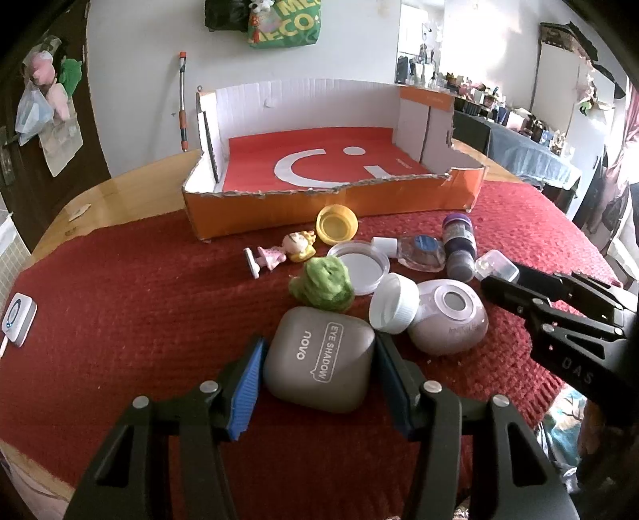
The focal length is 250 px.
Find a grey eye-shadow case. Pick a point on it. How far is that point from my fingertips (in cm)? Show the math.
Where the fingertips would meet: pixel (320, 341), depth ≈ 13.1 cm
Grey eye-shadow case: pixel (320, 358), depth ≈ 10.4 cm
Forward = object depth - fingertip depth = 10.4 - 13.1 = -2.7 cm
Right of the fingertips ≈ 0.0 cm
Down from the fingertips ≈ 0.1 cm
Distance = √(forward² + right² + down²) = √((-2.7)² + 0.0² + 0.1²) = 2.7 cm
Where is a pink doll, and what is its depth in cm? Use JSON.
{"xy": [280, 254], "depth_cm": 16.6}
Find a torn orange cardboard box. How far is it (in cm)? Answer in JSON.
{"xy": [332, 200], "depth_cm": 18.1}
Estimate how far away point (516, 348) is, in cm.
11.8
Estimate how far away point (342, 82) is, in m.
0.263
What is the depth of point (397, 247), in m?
0.167
